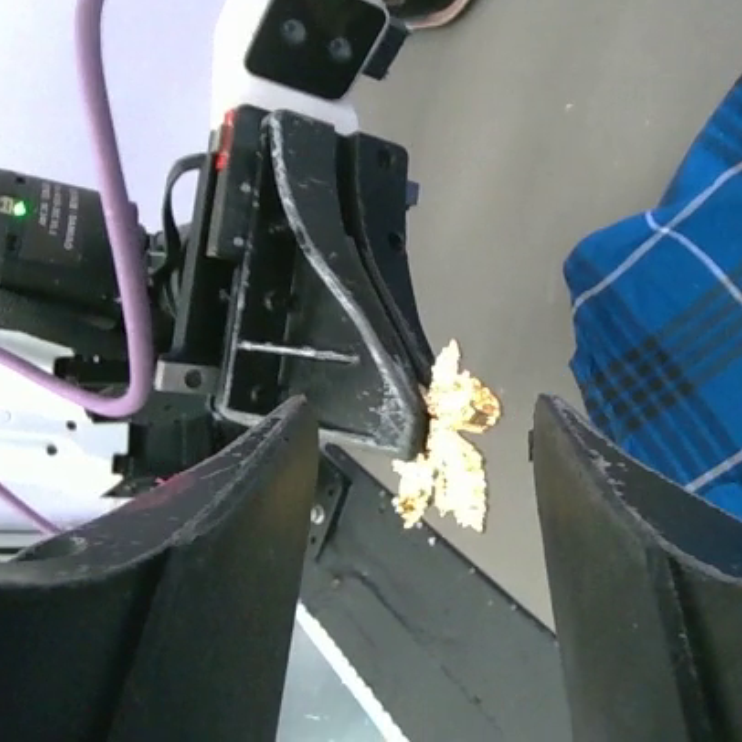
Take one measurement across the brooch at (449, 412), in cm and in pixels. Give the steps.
True size ≈ 4.0 cm
Endpoints: (437, 513), (458, 348)
Size in pixels = √((458 − 437)² + (513 − 348)²) = 166 px
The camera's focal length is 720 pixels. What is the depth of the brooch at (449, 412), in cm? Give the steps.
Distance = focal length × true size / size in pixels = 720 × 4.0 / 166 = 17.3 cm
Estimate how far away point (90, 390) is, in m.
0.334
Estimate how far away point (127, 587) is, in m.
0.056
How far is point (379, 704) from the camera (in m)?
0.462
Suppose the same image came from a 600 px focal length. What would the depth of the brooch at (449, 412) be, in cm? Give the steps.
Distance = focal length × true size / size in pixels = 600 × 4.0 / 166 = 14.5 cm
